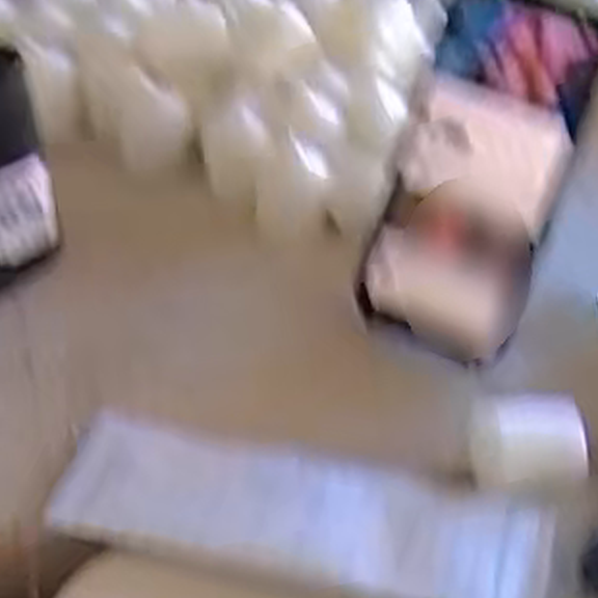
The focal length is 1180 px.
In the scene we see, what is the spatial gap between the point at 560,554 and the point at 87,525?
0.637 feet

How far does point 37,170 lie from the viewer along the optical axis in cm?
57.2

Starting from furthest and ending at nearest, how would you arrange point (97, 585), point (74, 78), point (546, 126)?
point (74, 78) > point (546, 126) > point (97, 585)

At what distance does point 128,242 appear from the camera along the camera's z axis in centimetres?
65.3

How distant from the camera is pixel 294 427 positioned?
56.5 cm

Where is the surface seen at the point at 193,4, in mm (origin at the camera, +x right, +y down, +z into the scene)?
(-64, -179, 758)

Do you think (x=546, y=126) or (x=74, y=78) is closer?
(x=546, y=126)

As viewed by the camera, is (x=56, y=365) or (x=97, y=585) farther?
(x=56, y=365)

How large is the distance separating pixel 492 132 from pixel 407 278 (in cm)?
8.0

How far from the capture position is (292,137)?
65.0cm

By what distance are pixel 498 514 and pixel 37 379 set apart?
22.7 cm

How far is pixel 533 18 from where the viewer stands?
0.52 meters

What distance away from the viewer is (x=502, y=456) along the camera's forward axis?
511 mm

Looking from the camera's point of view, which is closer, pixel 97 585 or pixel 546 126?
pixel 97 585

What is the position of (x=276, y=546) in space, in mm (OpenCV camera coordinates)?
(-9, 99, 463)

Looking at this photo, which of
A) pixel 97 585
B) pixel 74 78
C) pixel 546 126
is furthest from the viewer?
pixel 74 78

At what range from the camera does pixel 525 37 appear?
52.3 centimetres

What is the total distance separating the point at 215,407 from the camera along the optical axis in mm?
570

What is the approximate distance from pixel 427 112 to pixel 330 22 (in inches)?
8.87

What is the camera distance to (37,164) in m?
0.57

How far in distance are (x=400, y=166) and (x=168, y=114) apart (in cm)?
17.6

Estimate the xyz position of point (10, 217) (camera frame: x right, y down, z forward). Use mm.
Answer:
(-135, -37, 568)

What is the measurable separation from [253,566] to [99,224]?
26.3cm
